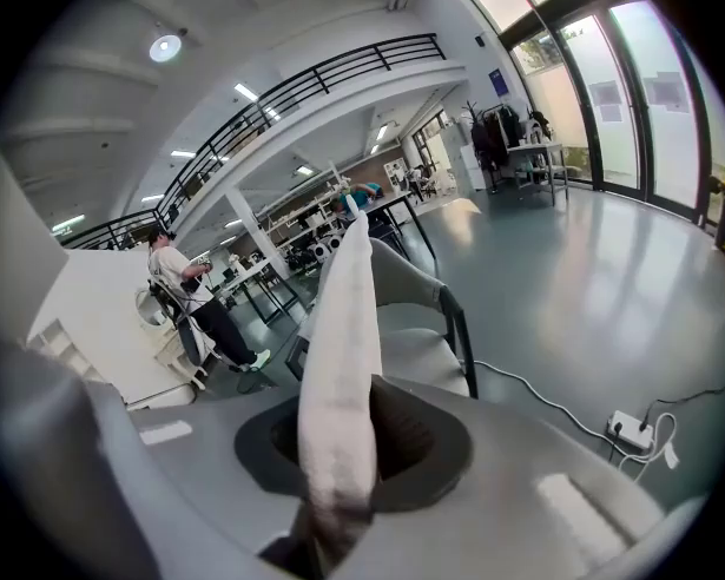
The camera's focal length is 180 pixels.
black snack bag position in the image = No black snack bag in view
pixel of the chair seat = [419, 344]
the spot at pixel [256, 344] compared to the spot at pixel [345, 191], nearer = The spot at pixel [345, 191]
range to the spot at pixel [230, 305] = 5.38 meters
